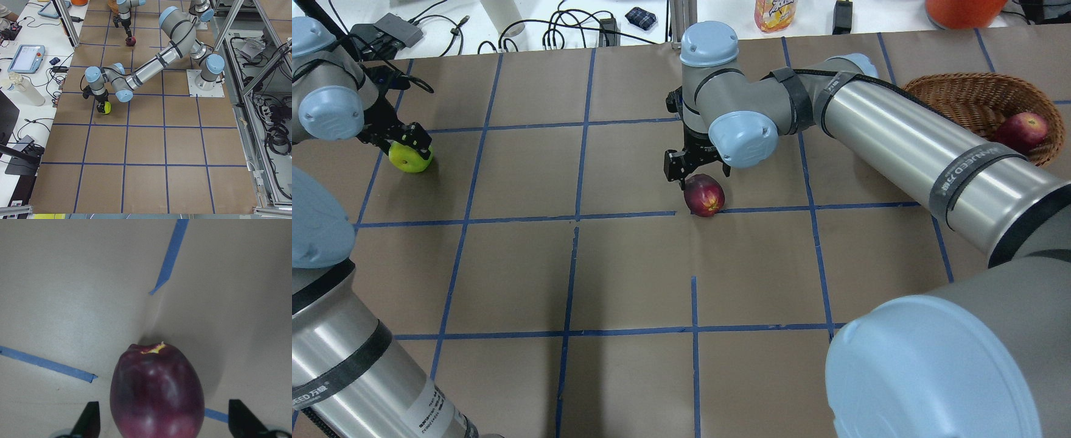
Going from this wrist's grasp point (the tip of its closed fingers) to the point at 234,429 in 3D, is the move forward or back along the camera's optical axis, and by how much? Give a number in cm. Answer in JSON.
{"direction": "back", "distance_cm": 2.5}

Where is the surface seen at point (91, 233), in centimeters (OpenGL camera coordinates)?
(-4.9, 8.4, -18.7)

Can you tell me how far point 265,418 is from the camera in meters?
0.219

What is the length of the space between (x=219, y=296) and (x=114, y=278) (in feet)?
0.319

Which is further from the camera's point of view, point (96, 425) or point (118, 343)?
point (118, 343)

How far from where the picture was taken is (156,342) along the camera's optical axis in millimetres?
207

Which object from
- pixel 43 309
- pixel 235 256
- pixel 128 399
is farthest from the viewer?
pixel 43 309

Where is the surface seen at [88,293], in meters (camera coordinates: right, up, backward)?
(-0.055, 0.033, -0.200)

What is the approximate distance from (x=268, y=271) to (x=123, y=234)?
0.432 ft

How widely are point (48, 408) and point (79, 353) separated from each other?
7.5 centimetres

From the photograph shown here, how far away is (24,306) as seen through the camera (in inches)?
8.12

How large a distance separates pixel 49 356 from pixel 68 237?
11.7 cm

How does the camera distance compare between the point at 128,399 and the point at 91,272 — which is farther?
the point at 91,272

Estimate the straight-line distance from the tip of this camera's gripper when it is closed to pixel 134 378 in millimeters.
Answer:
29

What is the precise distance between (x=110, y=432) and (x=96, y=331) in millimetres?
114

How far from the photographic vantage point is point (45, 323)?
20.9cm

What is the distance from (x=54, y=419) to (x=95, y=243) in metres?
0.191

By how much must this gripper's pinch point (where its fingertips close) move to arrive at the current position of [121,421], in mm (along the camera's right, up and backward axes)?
(-31, -13, -2)

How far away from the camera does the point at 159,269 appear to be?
191 mm

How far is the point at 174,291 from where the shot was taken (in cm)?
19.5

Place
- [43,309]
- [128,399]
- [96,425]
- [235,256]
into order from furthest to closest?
1. [43,309]
2. [235,256]
3. [128,399]
4. [96,425]

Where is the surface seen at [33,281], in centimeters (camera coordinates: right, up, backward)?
(-10.8, 4.5, -20.0)

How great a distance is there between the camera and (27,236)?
7.53 inches

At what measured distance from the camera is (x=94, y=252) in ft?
0.626

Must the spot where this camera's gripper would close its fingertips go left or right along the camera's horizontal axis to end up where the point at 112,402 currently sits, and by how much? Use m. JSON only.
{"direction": "left", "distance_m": 0.039}

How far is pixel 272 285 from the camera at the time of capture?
0.619 ft
